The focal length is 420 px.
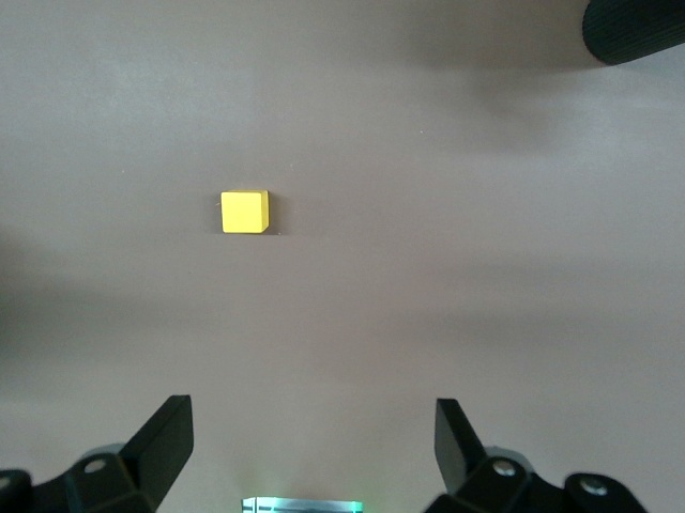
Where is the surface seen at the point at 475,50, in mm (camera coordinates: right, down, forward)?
(162, -258, 510)

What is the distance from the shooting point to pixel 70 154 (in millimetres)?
541

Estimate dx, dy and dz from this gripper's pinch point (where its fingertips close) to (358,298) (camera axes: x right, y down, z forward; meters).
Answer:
(0.029, -0.002, 0.423)

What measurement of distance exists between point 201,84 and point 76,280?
0.327 metres

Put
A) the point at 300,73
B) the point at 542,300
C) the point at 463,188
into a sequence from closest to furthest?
1. the point at 300,73
2. the point at 463,188
3. the point at 542,300

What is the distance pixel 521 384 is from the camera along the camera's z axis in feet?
2.029

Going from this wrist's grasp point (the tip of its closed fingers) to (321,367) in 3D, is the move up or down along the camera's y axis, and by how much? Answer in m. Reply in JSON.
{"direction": "down", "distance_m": 0.102}

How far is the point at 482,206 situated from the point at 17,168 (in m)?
0.622

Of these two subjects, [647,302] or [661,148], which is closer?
[661,148]

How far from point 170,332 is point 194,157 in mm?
255

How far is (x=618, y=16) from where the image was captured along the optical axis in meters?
0.435

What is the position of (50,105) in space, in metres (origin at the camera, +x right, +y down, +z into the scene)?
(-0.378, -0.197, 0.527)

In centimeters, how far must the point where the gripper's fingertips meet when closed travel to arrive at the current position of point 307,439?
53.0

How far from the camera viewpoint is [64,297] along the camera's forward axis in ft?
1.929

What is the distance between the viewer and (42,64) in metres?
0.515

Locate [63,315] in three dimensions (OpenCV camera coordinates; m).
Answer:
(-0.408, 0.084, 0.594)

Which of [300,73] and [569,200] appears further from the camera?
[569,200]

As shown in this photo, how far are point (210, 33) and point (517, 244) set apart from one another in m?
0.483

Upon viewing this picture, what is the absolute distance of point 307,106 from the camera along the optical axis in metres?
0.526

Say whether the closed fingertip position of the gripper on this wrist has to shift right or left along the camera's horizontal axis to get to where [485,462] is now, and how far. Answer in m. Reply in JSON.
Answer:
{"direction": "right", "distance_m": 0.048}

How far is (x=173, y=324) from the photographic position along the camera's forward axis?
1.960 feet

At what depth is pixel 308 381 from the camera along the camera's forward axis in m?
0.618

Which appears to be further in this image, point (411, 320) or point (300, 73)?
point (411, 320)

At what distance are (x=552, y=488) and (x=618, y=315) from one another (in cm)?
59.6

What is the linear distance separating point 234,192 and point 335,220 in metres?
0.137

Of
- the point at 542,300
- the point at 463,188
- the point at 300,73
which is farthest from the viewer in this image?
the point at 542,300

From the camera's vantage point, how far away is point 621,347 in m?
0.604
